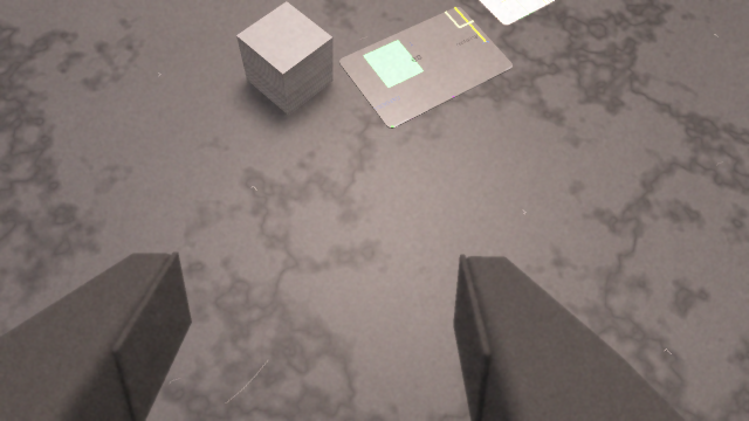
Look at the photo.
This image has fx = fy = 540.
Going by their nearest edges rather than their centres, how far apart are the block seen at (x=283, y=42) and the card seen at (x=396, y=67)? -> 0.9 centimetres
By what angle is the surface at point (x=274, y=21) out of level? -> 0 degrees
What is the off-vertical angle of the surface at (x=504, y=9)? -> 90 degrees
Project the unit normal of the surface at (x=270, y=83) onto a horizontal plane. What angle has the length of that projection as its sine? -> 90 degrees
